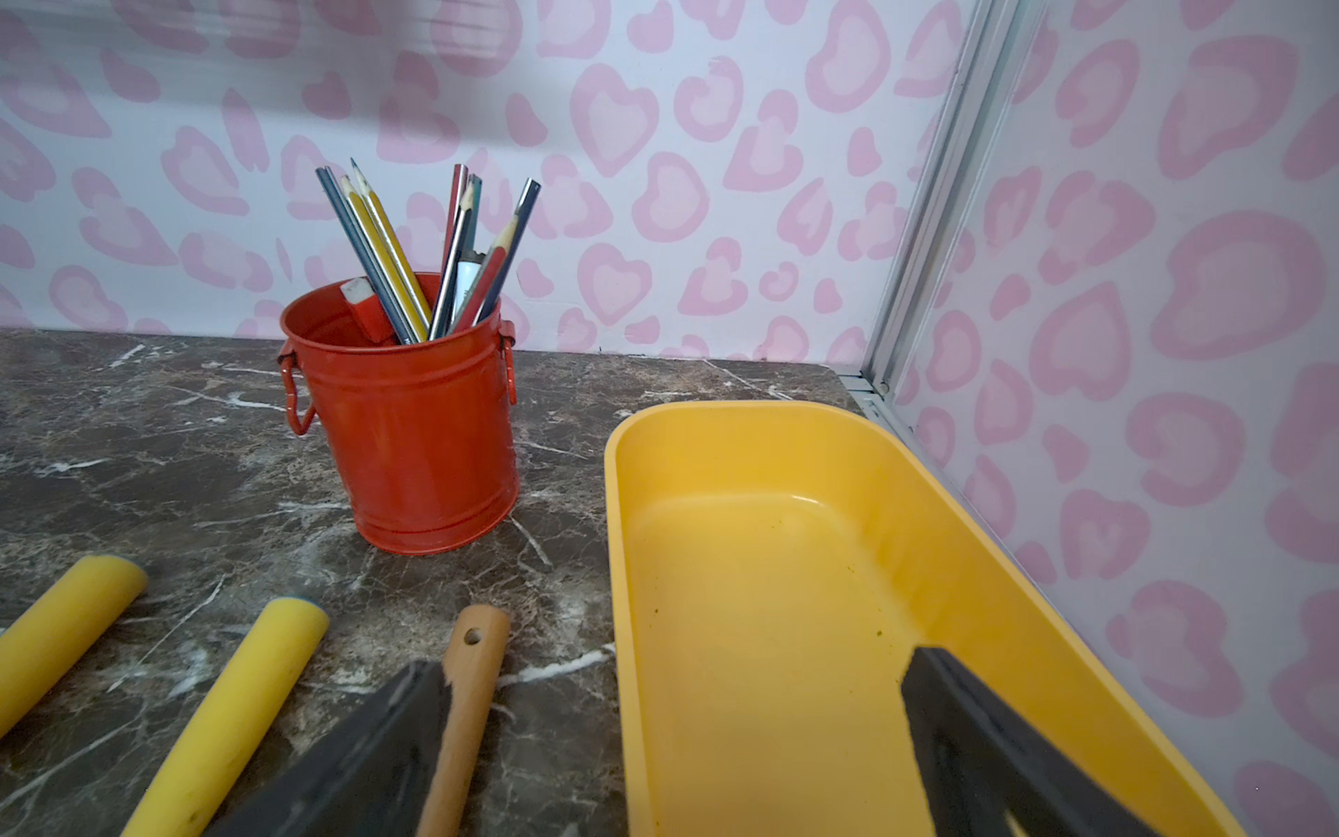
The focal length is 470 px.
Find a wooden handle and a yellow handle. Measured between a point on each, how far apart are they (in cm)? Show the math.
Wooden handle: at (476, 646), depth ≈ 18.8 cm
Yellow handle: at (216, 745), depth ≈ 16.2 cm
Difference in the image plane ≈ 8.3 cm
Depth difference = 18.8 - 16.2 = 2.6 cm
Distance = √(difference in the image plane² + depth difference²) = √(8.3² + 2.6²) = 8.7 cm
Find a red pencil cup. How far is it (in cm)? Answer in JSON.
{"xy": [411, 405], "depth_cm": 21.1}
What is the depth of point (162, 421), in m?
0.326
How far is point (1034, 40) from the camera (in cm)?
36.0
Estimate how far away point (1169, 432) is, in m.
0.268
